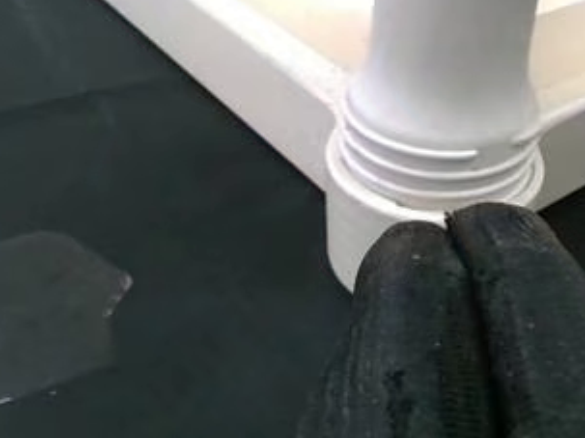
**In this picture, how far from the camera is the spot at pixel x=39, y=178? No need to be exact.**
about 9 inches

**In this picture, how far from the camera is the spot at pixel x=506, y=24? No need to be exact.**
about 5 inches

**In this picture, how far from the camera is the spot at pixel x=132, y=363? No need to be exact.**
about 7 inches

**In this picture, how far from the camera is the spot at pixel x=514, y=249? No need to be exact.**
about 3 inches

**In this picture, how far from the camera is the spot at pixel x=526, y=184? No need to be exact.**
about 6 inches

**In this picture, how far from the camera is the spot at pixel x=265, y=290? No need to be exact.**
about 8 inches

